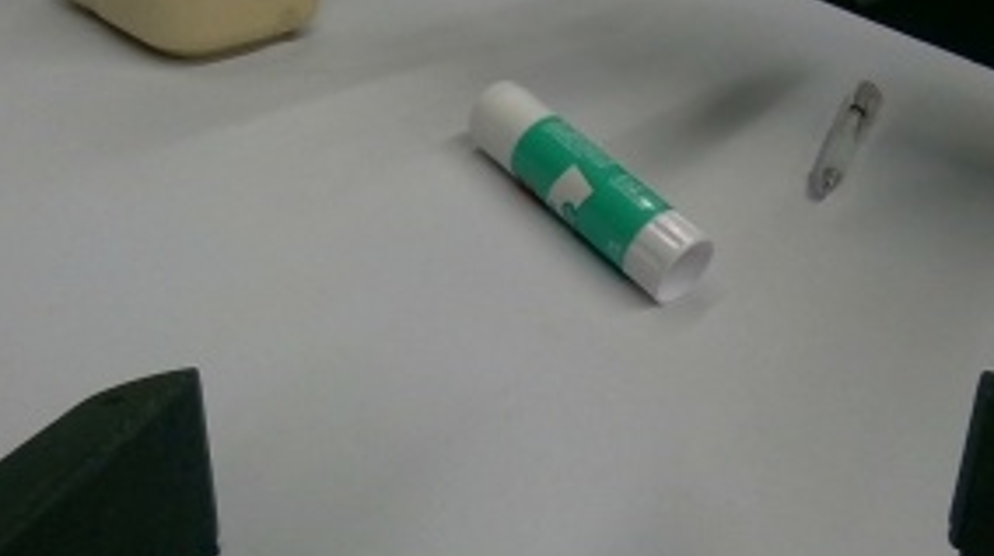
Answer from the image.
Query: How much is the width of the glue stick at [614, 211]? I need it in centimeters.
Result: Something like 2 centimeters.
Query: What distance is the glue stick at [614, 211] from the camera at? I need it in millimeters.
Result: It's about 232 millimeters away.
